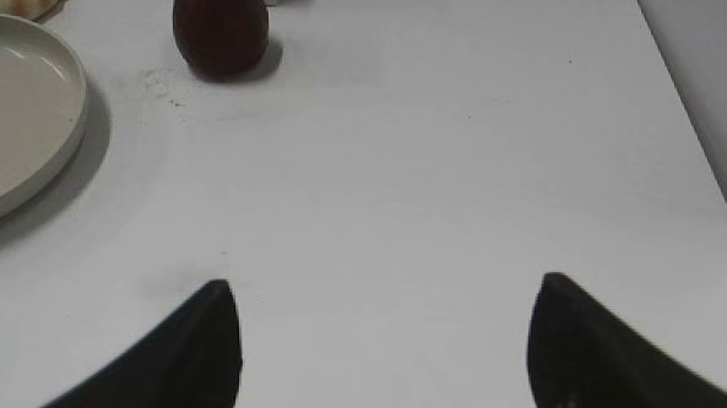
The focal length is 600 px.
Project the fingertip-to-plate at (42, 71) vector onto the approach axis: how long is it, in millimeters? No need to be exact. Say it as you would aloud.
three hundred sixty millimetres

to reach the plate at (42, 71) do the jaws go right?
nope

